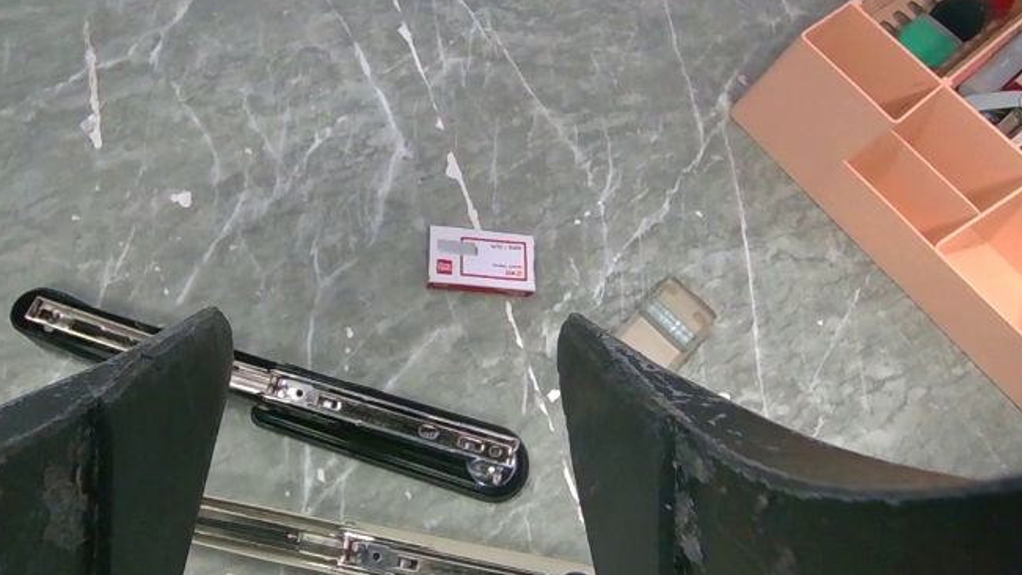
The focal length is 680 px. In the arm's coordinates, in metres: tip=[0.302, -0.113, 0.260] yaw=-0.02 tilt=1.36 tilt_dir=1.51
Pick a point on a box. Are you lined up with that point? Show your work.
Box: pixel (479, 260)
Going straight down, the gripper lands at: (332, 478)
Gap right in the image ≈ 0.082 m
Gap up in the image ≈ 0.132 m
Image right, in the arm's axes = (cos(yaw), sin(yaw)) = (cos(-0.02), sin(-0.02)) = (1.000, -0.020)
Image up, in the arm's axes = (-sin(yaw), cos(yaw)) = (0.020, 1.000)
Move = gap right × image right + gap up × image up = 0.082 × (1.000, -0.020) + 0.132 × (0.020, 1.000) = (0.085, 0.130) m
Goal = tip + move = (0.302, -0.113) + (0.085, 0.130) = (0.387, 0.017) m
Distance to move = √(0.085² + 0.130²) = 0.155 m
Lined up (within 0.02 m)? 0.155 ≥ 0.02, so no
